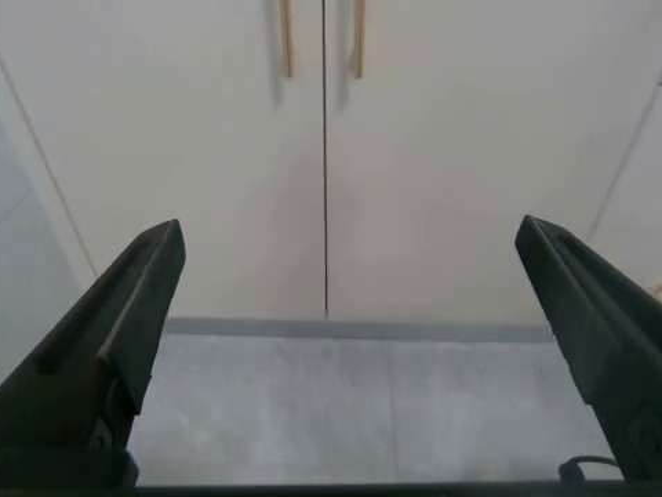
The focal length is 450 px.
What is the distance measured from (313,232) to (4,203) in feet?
1.426

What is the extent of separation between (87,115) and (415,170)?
445 millimetres

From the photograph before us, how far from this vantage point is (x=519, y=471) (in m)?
0.740

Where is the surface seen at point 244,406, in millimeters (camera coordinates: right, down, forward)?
(-161, 294, 828)

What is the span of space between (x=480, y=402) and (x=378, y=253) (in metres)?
0.358

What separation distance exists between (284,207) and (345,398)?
0.394 meters

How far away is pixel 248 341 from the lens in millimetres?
937

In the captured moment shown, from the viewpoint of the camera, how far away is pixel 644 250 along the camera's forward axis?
2.369 ft

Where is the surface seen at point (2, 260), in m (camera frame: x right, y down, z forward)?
(-0.450, 0.016, 0.598)

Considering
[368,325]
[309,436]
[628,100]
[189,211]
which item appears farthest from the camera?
[368,325]

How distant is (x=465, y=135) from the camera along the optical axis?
1.947 ft

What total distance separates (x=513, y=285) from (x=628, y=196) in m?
0.214

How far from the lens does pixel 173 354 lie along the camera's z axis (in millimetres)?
912

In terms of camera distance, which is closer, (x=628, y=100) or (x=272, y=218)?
(x=628, y=100)

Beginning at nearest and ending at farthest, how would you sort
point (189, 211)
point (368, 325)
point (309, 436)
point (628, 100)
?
point (628, 100)
point (189, 211)
point (309, 436)
point (368, 325)

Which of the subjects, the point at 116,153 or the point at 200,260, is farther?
the point at 200,260

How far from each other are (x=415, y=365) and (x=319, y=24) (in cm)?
64.5

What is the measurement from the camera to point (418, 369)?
2.918 feet

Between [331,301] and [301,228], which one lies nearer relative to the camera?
[301,228]

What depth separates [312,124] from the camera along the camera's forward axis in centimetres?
58.9

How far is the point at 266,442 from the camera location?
77.8cm

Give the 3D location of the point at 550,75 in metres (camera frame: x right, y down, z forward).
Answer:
(0.261, -0.206, 0.540)

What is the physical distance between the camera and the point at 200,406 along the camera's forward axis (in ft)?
2.713
